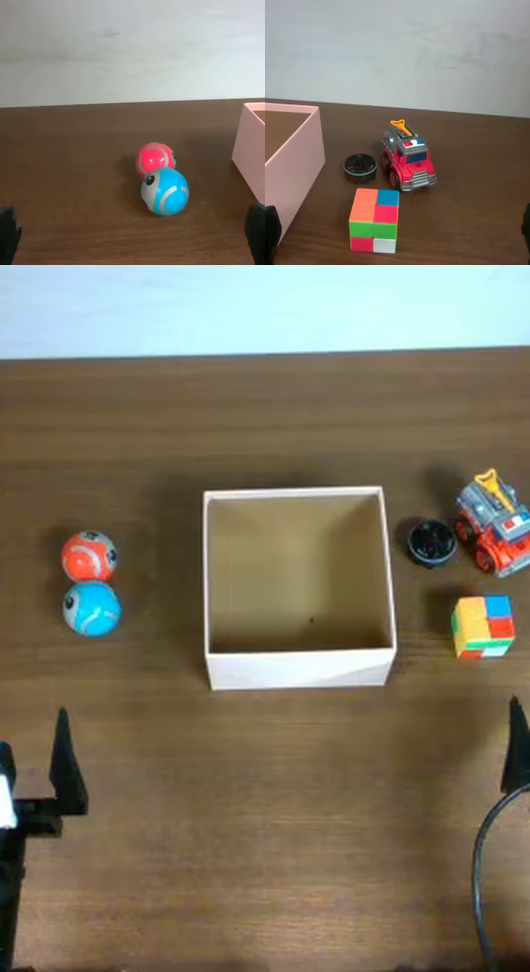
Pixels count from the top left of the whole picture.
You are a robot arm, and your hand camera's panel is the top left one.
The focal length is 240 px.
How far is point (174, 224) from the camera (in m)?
0.292
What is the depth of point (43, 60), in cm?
57.2
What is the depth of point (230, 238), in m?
0.273
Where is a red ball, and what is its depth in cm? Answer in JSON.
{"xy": [155, 157], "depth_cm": 32.9}
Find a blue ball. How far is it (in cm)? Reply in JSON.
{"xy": [165, 192], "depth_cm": 27.4}
